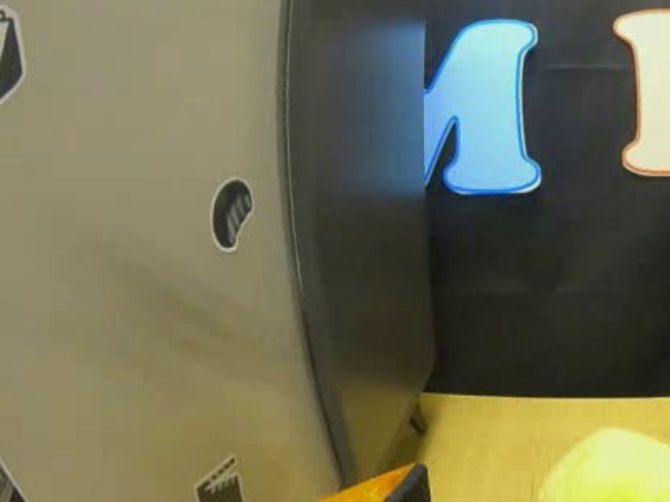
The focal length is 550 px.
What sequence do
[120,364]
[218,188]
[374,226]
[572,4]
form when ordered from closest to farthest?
1. [120,364]
2. [218,188]
3. [374,226]
4. [572,4]

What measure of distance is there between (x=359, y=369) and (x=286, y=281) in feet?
0.37

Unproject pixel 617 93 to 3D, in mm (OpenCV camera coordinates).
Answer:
(351, -241, 587)

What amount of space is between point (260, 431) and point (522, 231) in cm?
47.3

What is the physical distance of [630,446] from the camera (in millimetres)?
364

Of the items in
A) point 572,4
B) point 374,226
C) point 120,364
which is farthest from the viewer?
point 572,4

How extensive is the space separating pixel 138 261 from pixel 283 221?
12.6cm

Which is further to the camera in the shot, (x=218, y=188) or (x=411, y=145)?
(x=411, y=145)

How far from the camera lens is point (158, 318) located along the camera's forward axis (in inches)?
9.81

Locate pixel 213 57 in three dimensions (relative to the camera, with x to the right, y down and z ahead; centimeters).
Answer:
(-7.5, -11.4, 26.8)

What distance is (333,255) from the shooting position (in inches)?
15.04

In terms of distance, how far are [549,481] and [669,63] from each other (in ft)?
1.98

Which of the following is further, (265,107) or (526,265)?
(526,265)

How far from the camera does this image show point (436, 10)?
0.67 m

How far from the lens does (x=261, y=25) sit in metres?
0.30

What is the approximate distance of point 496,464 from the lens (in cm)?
51.2

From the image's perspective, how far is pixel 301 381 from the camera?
0.36m

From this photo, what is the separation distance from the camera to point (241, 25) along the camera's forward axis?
0.927ft

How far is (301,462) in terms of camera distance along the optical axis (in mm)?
350

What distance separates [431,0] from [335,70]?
0.41m

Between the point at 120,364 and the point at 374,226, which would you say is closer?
the point at 120,364

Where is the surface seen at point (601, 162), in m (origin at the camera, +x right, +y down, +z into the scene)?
(0.334, -0.134, 0.604)

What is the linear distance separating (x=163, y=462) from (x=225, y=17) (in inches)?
10.12
